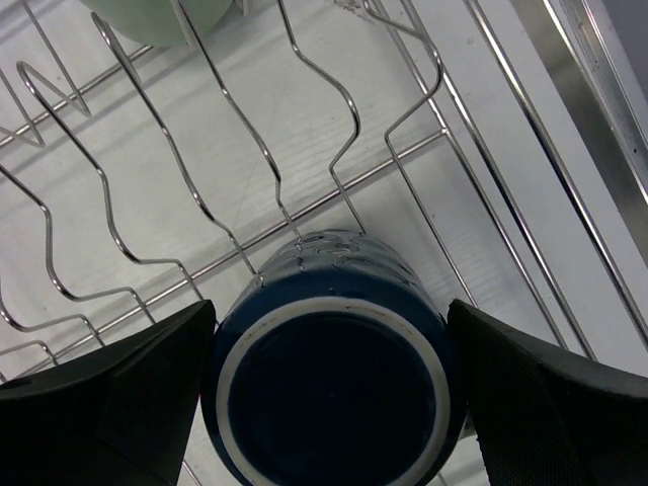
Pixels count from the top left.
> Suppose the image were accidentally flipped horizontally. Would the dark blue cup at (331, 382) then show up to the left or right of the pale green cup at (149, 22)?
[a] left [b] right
a
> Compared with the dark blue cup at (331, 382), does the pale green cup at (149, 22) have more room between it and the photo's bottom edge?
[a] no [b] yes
b
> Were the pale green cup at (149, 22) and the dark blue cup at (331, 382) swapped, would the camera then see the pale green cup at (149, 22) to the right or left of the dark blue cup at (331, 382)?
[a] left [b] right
b
